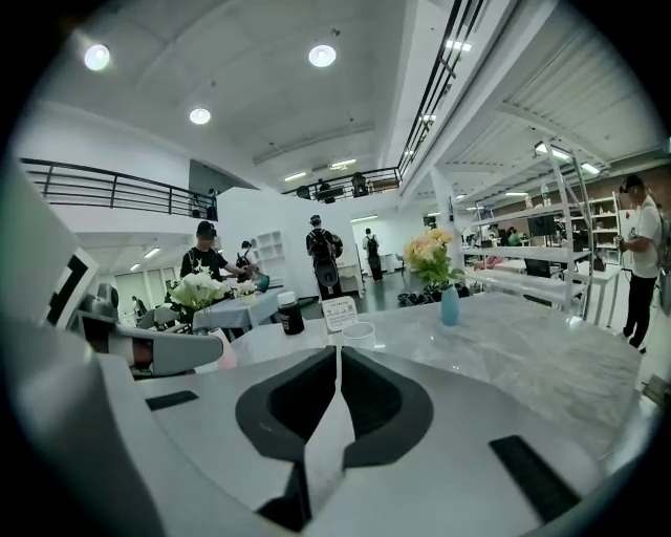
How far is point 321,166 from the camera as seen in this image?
18.925ft

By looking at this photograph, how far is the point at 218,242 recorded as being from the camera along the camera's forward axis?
3874 millimetres

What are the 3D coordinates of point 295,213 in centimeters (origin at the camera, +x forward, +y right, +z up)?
(366.5, -108.5, 140.3)

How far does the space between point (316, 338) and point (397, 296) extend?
8.450ft

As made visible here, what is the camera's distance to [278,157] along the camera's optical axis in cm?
541.9

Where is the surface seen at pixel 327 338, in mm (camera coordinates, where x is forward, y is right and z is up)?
(510, -40, -227)

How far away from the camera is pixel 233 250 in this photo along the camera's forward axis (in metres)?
3.821

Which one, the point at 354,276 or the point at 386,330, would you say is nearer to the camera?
the point at 386,330

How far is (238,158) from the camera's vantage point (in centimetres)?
453.5

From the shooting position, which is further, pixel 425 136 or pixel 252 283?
pixel 425 136

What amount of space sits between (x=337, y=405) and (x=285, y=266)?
371.9cm

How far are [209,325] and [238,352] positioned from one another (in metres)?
1.060

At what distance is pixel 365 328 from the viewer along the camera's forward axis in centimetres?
35.4

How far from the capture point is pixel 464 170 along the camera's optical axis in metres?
2.602

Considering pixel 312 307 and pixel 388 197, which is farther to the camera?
pixel 388 197

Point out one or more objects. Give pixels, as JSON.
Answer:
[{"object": "cup", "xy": [358, 336]}]

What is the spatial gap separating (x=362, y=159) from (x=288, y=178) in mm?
3196

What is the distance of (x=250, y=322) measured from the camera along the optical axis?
1077 mm
